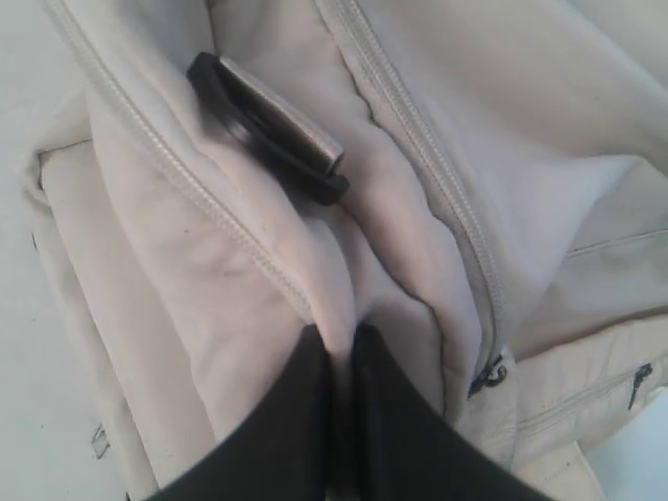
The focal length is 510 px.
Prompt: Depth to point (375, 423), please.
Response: approximately 7.8 cm

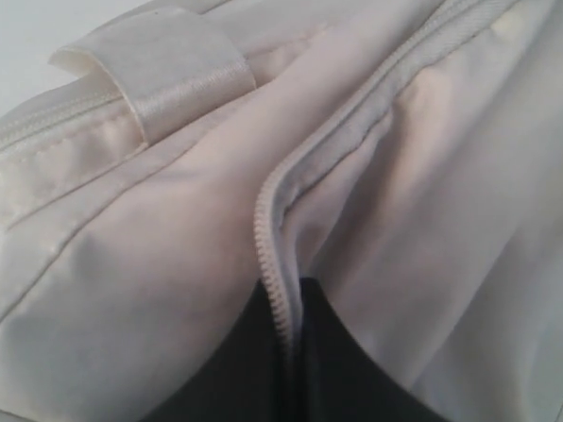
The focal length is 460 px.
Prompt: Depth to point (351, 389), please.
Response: approximately 7.2 cm

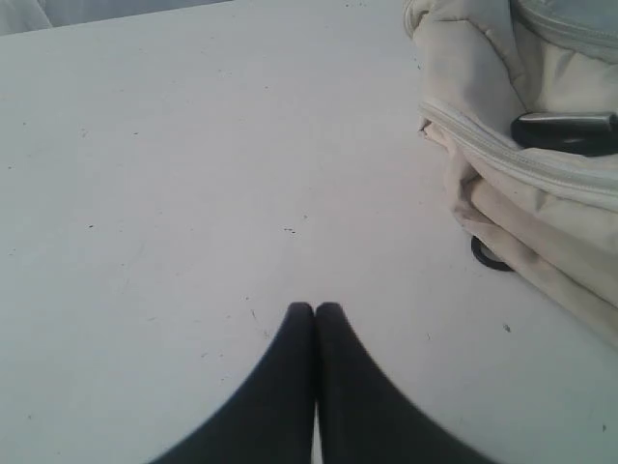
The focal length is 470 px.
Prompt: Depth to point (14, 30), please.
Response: approximately 68.7 cm

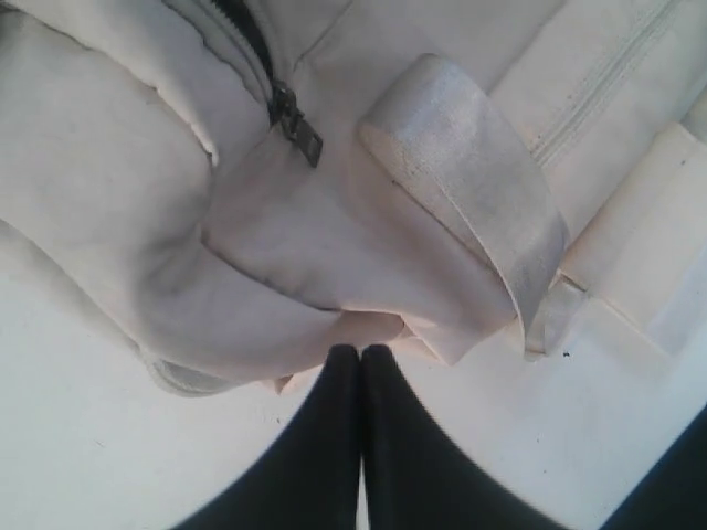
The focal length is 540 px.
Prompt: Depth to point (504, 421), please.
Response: approximately 29.1 cm

